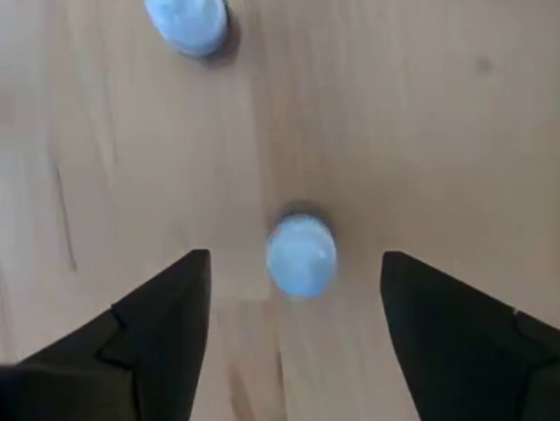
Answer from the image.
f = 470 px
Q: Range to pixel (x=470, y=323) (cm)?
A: It's roughly 7.3 cm from the lens.
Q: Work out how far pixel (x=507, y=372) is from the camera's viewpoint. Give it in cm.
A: Its depth is about 6.4 cm.
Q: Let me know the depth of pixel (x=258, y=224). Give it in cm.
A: About 15.2 cm from the camera.
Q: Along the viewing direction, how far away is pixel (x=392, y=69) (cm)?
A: Close to 14.1 cm.
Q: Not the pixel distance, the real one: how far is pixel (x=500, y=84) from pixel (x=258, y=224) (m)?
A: Close to 0.084 m.
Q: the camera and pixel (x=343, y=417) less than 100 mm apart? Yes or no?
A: no
